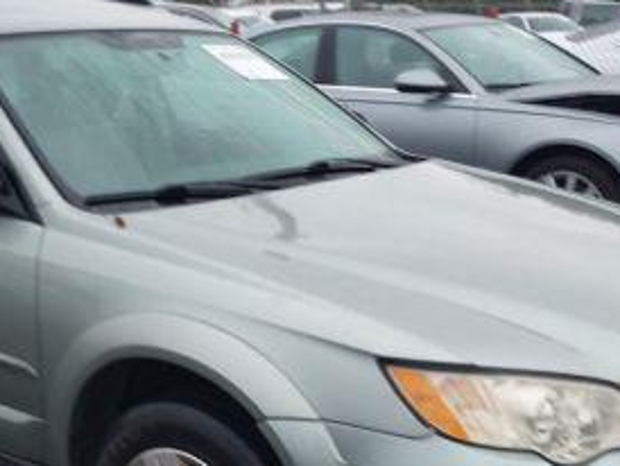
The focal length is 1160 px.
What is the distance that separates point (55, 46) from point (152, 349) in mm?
1352

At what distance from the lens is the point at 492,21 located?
27.6 feet

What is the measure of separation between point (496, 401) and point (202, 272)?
79 centimetres

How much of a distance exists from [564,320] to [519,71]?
17.6 ft

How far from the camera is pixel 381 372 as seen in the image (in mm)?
2547

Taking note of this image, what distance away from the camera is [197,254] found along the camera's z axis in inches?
115

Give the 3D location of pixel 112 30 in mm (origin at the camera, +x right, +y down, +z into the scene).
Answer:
(-679, -693, 3980)

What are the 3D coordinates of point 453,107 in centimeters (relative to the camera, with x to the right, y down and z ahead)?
(89, -78, 739)

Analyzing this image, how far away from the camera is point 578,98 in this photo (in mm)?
7368

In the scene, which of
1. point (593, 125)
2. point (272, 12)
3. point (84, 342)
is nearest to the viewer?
point (84, 342)

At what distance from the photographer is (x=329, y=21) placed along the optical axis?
27.2 feet

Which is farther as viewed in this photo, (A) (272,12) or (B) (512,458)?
(A) (272,12)

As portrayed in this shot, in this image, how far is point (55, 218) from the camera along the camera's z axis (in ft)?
10.3

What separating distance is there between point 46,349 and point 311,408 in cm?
90

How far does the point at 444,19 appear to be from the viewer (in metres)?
8.17

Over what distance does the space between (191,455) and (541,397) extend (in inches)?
34.1

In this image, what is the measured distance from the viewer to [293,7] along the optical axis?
20589mm

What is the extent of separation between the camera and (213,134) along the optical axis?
373cm

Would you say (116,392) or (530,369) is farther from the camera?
(116,392)

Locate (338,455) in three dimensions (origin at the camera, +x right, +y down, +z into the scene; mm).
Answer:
(61, 490, 2548)

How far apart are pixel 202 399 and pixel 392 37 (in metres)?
5.41

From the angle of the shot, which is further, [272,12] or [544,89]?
[272,12]

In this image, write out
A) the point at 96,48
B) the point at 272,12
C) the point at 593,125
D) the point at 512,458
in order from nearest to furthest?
1. the point at 512,458
2. the point at 96,48
3. the point at 593,125
4. the point at 272,12
